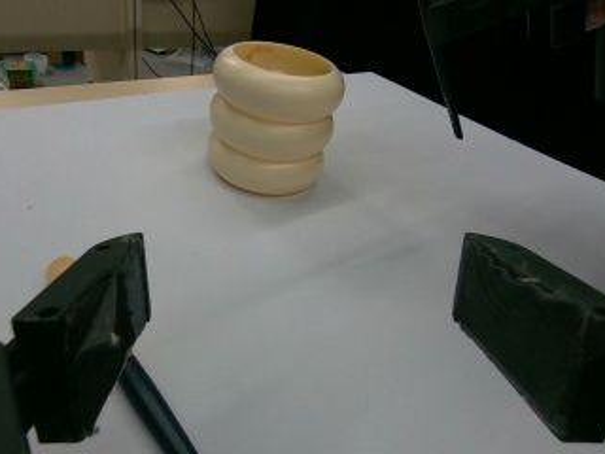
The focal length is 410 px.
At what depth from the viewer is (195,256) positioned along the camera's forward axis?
270mm

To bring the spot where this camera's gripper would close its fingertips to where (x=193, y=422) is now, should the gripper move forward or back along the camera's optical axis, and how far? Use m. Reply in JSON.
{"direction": "forward", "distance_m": 0.071}

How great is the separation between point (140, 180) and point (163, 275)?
108 mm

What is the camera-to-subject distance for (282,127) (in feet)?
0.986

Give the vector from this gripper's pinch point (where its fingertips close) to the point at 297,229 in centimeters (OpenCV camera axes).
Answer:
(-0.5, -0.5, 20.3)

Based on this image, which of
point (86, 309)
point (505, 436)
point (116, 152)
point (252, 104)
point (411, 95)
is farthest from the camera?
point (411, 95)

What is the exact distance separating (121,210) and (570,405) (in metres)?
0.282

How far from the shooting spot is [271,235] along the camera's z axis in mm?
304

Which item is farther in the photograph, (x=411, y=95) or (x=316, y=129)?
(x=411, y=95)

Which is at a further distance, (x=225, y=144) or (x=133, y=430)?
(x=225, y=144)

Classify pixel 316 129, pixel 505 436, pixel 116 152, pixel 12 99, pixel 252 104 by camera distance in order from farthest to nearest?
pixel 12 99, pixel 116 152, pixel 316 129, pixel 252 104, pixel 505 436

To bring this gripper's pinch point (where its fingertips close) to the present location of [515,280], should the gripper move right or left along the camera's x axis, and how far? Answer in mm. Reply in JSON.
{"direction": "right", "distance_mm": 42}

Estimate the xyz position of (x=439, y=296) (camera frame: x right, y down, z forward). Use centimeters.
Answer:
(9.4, 4.8, 29.3)

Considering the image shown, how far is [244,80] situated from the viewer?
284mm

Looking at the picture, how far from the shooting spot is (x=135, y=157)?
13.65 inches

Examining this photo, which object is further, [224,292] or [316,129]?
[316,129]

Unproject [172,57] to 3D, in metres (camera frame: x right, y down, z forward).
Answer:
(-0.711, -0.926, 2.187)

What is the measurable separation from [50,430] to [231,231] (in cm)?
23.4

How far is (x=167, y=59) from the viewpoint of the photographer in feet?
7.091

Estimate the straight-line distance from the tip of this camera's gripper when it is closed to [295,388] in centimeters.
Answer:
12.3

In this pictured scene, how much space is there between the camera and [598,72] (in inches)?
11.40

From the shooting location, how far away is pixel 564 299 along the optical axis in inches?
2.94

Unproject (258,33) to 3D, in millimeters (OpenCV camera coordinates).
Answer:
(-159, -680, 1427)

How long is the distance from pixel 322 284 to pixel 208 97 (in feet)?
1.022

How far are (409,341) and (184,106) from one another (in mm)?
345

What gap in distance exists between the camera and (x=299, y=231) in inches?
12.43

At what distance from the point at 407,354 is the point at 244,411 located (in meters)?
0.103
